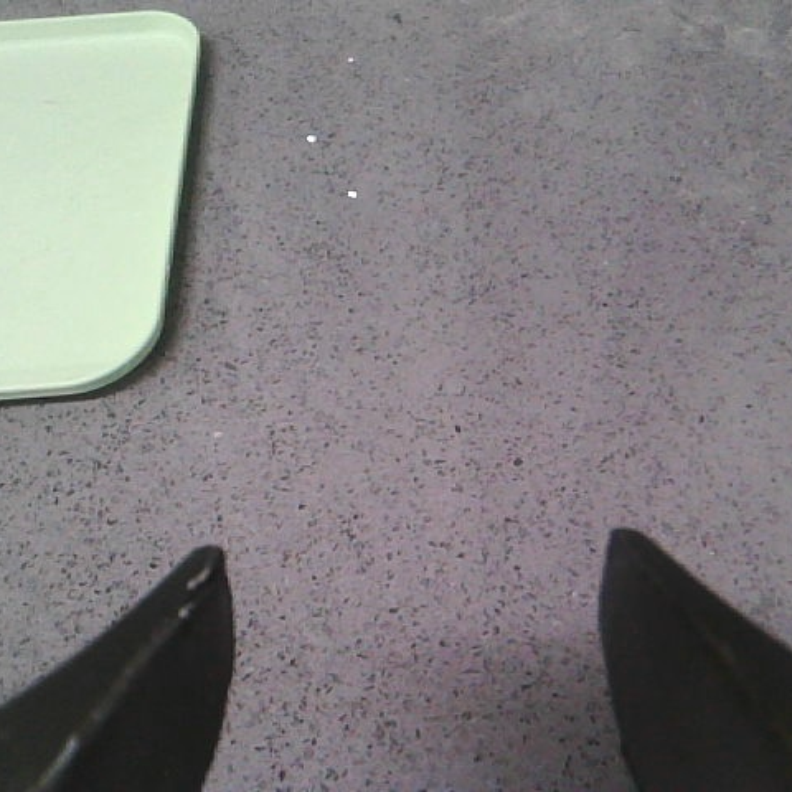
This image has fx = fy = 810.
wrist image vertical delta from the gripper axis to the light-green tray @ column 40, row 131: Up: 4.1cm
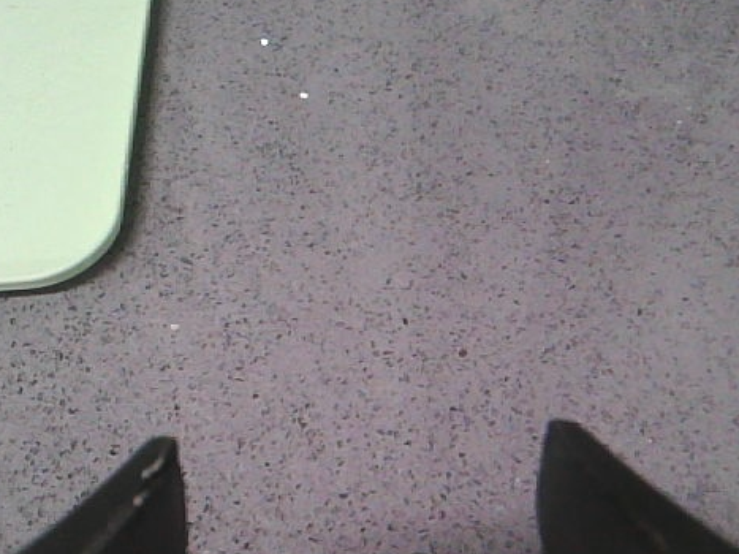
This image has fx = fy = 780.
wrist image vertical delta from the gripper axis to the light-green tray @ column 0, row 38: Up: 4.1cm
